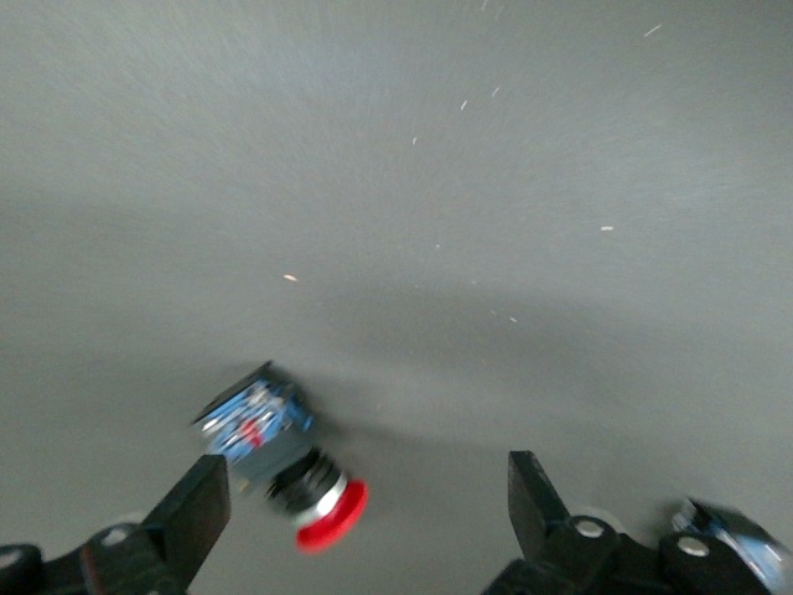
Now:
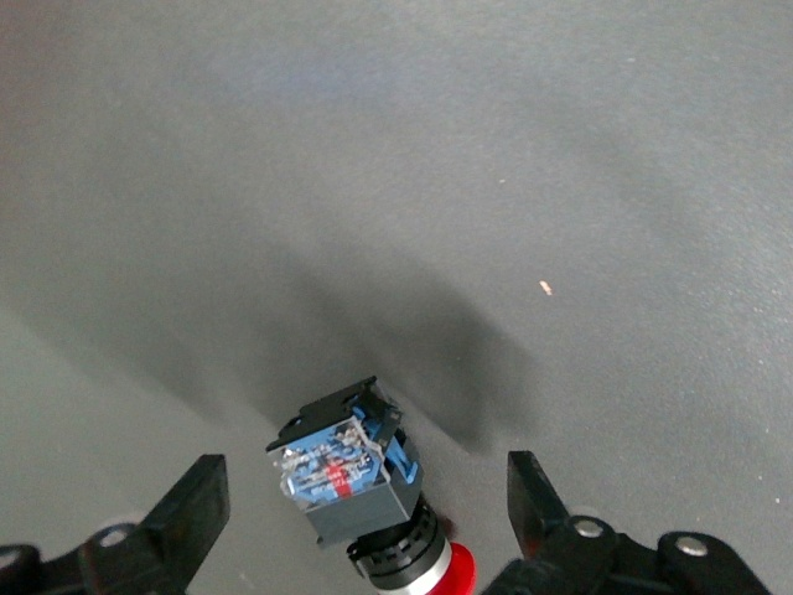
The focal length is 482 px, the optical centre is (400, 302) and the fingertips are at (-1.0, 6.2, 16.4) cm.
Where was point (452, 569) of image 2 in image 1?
[348, 494]
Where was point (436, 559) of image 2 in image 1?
[332, 486]
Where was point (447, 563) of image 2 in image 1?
[343, 488]
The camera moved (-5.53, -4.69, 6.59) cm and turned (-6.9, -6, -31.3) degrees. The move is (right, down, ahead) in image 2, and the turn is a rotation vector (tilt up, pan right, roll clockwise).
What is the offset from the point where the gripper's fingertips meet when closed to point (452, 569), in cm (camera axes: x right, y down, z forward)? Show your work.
Same point in image 1: (348, 494)
Lens distortion: small
Corrected for the turn = (348, 494) rotated by (6.9, 6, 31.3) degrees = (325, 391)
Parallax in y = 391 - 569 = -178 px
Pixels from centre = 391 - 302 = 89 px
Depth = (focal length × move down - pixels from centre × move ahead) / parallax = (482 × (-4.69) - 89 × 6.59) / (-178) = (-2260.58 - 586.51) / (-178) = -2847.09 / (-178) = 16.0 cm
Right of the camera = (x - centre x) × depth / focal length = (452 - 400) × 16.0 / 482 = 1.7 cm
Down from the camera = (y - centre y) × depth / focal length = (569 - 302) × 16.0 / 482 = 8.9 cm
Offset = (right, down, depth) - fingertips = (1.7, 8.9, 16.0) - (-1.0, 6.2, 16.4) = (2.7, 2.7, -0.4) cm
Would the fingertips close on that exact spot? no
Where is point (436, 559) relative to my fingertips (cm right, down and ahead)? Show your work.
Same point in image 1: (332, 486)
Lens distortion: small
Corrected for the turn = (332, 486) rotated by (6.9, 6, 31.3) degrees = (316, 377)
Parallax in y = 377 - 559 = -182 px
Pixels from centre = 377 - 302 = 75 px
Depth = (focal length × move down - pixels from centre × move ahead) / parallax = (482 × (-4.69) - 75 × 6.59) / (-182) = (-2260.58 - 494.25) / (-182) = -2754.83 / (-182) = 15.1 cm
Right of the camera = (x - centre x) × depth / focal length = (436 - 400) × 15.1 / 482 = 1.1 cm
Down from the camera = (y - centre y) × depth / focal length = (559 - 302) × 15.1 / 482 = 8.1 cm
Offset = (right, down, depth) - fingertips = (1.1, 8.1, 15.1) - (-1.0, 6.2, 16.4) = (2.1, 1.9, -1.3) cm
Would the fingertips close on that exact spot? no
